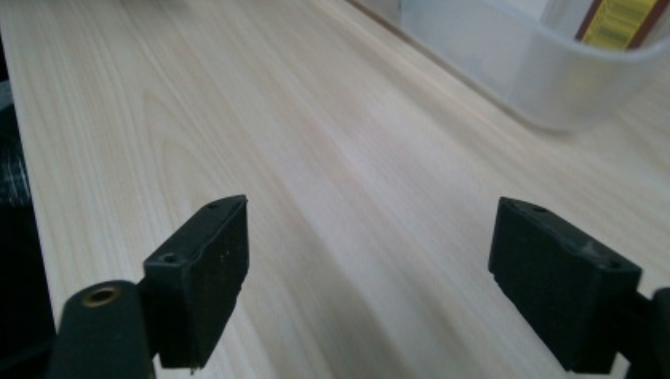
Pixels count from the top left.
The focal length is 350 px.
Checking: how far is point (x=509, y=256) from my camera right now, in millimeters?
89
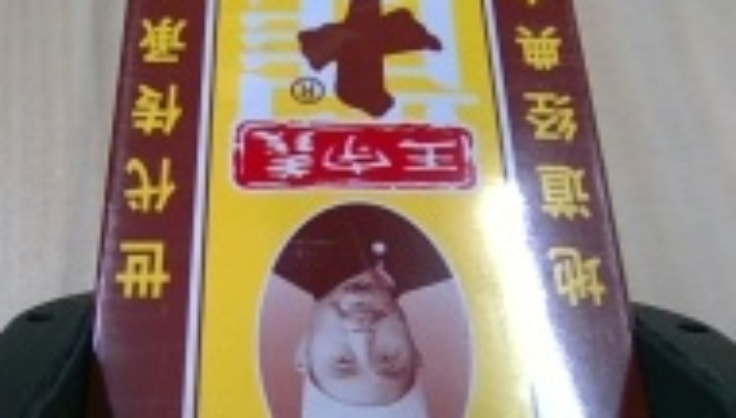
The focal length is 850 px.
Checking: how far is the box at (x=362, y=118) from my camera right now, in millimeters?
93
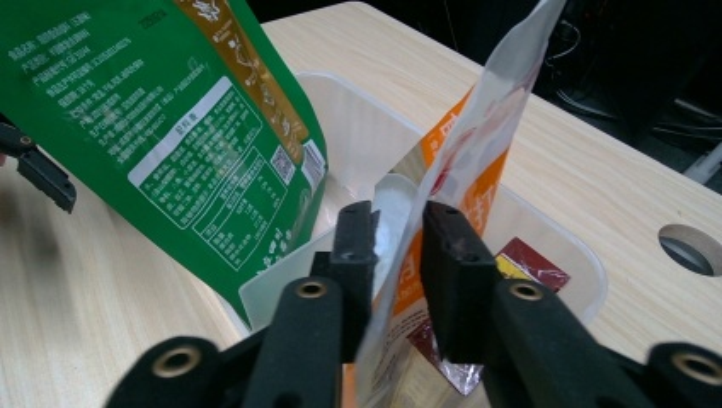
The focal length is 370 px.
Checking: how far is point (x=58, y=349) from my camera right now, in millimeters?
226
